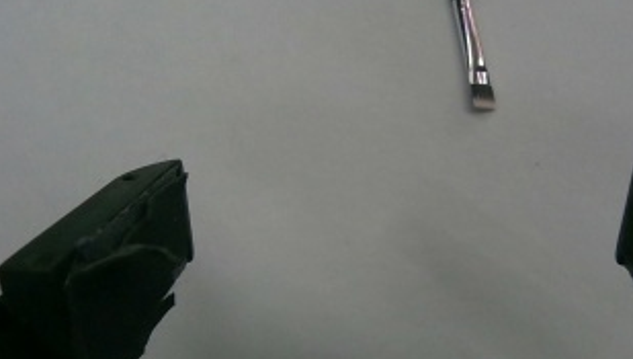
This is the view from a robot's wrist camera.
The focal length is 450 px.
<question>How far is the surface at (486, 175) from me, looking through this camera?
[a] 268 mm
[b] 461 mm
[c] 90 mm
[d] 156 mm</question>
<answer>d</answer>
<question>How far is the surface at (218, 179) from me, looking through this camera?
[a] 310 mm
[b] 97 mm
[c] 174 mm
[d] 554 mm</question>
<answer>c</answer>
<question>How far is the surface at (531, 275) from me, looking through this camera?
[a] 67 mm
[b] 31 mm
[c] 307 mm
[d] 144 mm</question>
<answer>d</answer>
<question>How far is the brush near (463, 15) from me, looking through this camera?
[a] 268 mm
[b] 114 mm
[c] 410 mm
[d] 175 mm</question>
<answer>d</answer>
